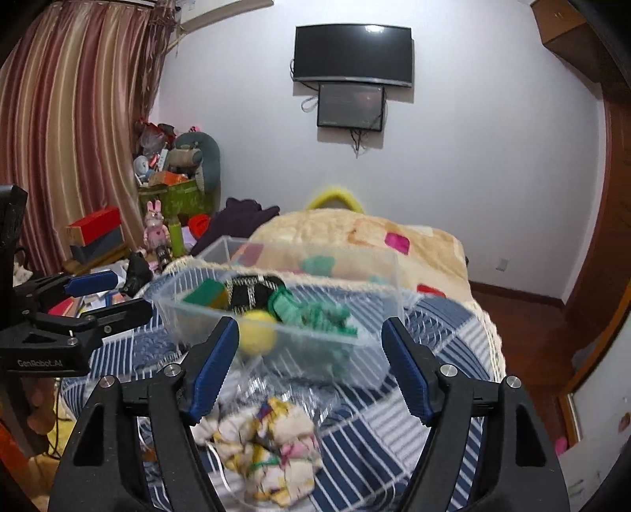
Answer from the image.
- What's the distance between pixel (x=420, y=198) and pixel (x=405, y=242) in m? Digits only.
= 0.83
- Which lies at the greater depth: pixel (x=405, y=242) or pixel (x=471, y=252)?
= pixel (x=471, y=252)
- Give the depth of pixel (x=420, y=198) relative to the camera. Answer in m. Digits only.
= 1.39
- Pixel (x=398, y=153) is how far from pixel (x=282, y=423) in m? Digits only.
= 1.50
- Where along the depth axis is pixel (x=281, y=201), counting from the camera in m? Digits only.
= 1.68
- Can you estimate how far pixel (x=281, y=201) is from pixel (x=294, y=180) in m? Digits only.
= 0.18
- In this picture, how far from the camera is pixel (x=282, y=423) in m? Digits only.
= 0.14
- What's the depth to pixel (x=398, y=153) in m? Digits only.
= 1.31
